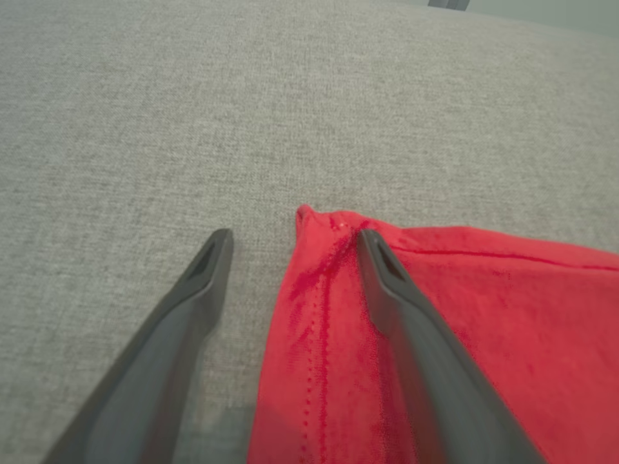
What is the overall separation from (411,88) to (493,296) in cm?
10.2

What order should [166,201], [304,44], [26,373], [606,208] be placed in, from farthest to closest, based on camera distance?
[304,44], [606,208], [166,201], [26,373]

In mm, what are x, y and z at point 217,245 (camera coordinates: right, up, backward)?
(-27, -4, -90)

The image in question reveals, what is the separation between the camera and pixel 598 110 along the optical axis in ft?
0.526

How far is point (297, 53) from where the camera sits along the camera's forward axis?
0.158 meters

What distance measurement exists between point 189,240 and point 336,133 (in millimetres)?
73

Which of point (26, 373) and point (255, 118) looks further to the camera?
point (255, 118)

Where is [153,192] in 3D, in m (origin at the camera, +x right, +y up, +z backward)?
(-0.054, 0.014, -0.105)

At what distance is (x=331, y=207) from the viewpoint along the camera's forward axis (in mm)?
109

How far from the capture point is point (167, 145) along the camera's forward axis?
0.116 meters

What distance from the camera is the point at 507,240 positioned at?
110 mm

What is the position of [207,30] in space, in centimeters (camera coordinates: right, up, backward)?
(-5.6, 11.1, -16.4)

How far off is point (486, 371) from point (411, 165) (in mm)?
73

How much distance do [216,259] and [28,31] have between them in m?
0.189

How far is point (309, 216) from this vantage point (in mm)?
104

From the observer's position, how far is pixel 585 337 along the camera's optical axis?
0.096m

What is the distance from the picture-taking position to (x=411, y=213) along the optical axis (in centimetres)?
11.2

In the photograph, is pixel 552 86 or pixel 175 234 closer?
pixel 175 234

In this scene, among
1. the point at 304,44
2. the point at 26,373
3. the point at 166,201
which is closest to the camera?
the point at 26,373

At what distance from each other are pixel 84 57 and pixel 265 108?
0.098 metres

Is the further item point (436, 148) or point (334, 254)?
point (436, 148)

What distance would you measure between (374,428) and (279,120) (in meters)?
0.111

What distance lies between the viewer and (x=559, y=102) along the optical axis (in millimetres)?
159
